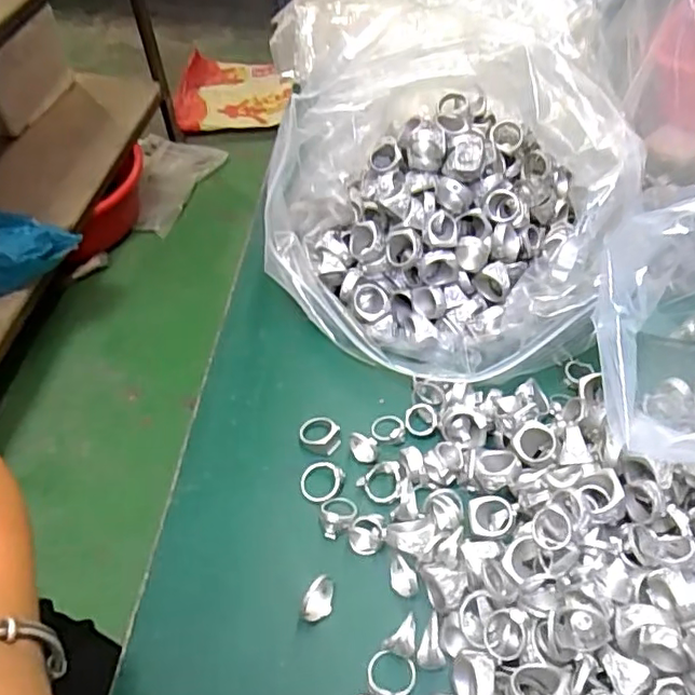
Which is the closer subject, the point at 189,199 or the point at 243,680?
the point at 243,680

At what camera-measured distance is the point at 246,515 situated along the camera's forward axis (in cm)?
36.7

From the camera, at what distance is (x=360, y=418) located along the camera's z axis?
0.405 metres

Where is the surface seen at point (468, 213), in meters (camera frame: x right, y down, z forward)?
(0.086, -0.095, 0.427)

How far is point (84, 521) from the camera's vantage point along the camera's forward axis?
111.5cm

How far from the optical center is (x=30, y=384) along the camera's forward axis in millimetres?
1281

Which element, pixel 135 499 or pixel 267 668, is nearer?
pixel 267 668

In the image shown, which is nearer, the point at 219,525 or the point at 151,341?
the point at 219,525

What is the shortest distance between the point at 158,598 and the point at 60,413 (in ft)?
3.298

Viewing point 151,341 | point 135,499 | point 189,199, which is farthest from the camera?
point 189,199

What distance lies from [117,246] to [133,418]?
19.30 inches

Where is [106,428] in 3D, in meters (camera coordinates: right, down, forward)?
(-0.452, 0.152, 1.229)

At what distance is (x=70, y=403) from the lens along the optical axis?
1267mm

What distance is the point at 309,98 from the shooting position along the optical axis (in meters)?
0.412

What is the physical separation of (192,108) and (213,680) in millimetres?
1792

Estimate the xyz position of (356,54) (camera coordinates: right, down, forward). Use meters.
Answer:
(0.006, -0.191, 0.397)

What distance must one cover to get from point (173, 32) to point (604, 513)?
2.240 meters

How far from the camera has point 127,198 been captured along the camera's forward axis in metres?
1.492

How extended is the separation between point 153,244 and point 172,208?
114 mm

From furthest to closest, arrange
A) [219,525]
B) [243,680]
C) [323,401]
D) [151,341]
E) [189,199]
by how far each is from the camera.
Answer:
1. [189,199]
2. [151,341]
3. [323,401]
4. [219,525]
5. [243,680]

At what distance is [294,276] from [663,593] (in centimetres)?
29.7

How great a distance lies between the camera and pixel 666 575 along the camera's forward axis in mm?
280

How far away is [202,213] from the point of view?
160.6cm
